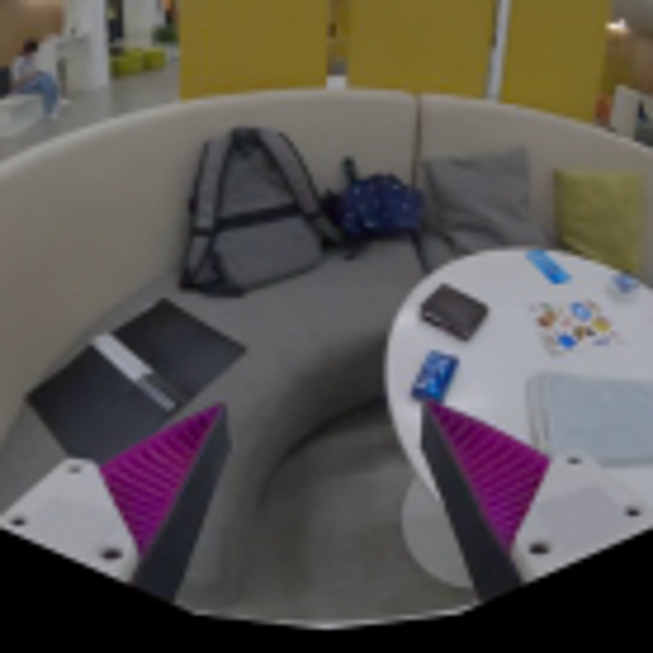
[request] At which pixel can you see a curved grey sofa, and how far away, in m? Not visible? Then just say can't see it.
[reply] [82, 224], 0.88 m
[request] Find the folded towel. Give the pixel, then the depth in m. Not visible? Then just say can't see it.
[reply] [612, 418], 0.57 m
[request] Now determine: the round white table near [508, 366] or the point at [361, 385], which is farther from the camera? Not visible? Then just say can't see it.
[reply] That would be the point at [361, 385].
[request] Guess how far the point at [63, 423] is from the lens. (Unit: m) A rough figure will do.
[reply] 0.77 m or so.
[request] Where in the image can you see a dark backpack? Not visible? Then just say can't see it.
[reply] [248, 201]
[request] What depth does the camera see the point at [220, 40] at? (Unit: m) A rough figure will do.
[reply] 1.14 m.
